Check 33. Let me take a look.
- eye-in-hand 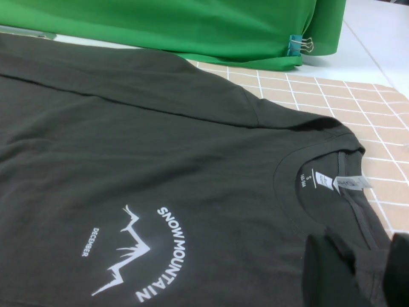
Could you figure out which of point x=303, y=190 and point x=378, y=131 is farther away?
point x=378, y=131
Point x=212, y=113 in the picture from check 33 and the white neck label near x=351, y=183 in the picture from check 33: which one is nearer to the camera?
the white neck label near x=351, y=183 in the picture from check 33
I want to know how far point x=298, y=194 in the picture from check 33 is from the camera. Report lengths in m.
about 0.37 meters
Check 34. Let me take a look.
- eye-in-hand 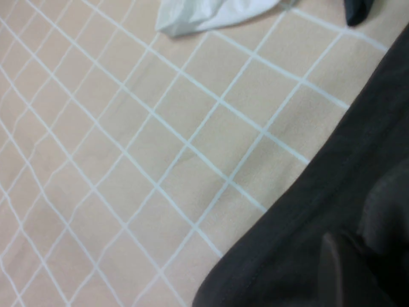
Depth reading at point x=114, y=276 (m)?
about 0.28 meters
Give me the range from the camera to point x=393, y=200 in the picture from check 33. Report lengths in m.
about 0.38 meters
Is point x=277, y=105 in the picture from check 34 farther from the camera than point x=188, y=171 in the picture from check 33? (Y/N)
N
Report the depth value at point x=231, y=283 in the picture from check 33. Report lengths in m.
about 0.28 meters
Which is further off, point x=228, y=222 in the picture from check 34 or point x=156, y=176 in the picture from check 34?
point x=156, y=176 in the picture from check 34
